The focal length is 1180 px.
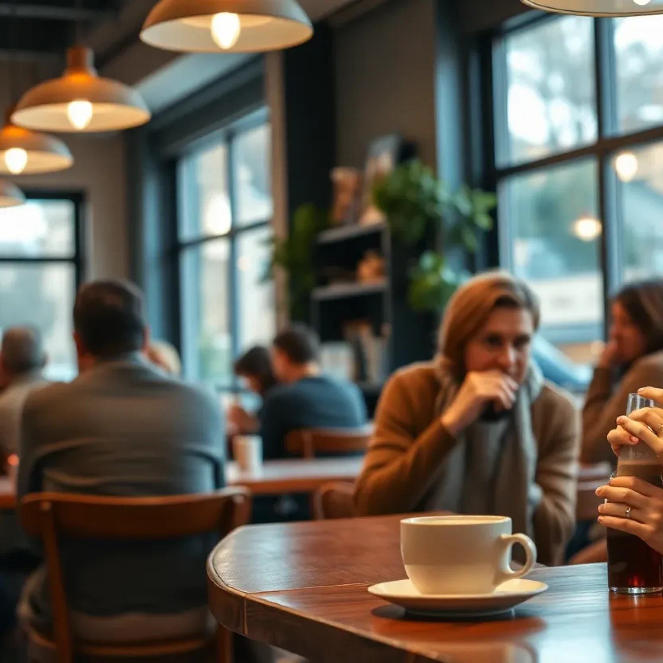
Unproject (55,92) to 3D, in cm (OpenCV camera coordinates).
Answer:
(-82, -71, 352)

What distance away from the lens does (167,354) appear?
22.5 ft

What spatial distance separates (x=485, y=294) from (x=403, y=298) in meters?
3.68

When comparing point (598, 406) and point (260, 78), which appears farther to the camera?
point (260, 78)

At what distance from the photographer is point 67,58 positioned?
3.76 meters

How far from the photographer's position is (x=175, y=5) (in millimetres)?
2641

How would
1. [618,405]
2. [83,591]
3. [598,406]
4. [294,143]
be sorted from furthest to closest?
1. [294,143]
2. [598,406]
3. [618,405]
4. [83,591]

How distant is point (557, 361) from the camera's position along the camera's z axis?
578 cm

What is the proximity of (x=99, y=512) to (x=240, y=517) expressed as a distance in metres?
0.32

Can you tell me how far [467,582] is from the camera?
1.13 m

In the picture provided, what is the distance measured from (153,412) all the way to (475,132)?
13.1ft

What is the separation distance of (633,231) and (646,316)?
133 centimetres

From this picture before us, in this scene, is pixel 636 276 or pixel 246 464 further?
pixel 636 276

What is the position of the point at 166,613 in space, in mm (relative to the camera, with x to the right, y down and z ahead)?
(-373, 637, 2676)

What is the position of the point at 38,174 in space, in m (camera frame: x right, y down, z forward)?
(-2.58, -1.38, 10.42)

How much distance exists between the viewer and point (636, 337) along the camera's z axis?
165 inches

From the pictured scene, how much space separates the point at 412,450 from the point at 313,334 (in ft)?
12.4

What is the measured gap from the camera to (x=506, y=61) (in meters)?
6.27

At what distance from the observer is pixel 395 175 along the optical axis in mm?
6031

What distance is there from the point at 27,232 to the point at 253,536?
30.2 feet

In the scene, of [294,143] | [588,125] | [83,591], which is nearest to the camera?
[83,591]

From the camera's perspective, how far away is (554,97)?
5871mm

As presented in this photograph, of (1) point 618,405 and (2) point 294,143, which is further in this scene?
(2) point 294,143
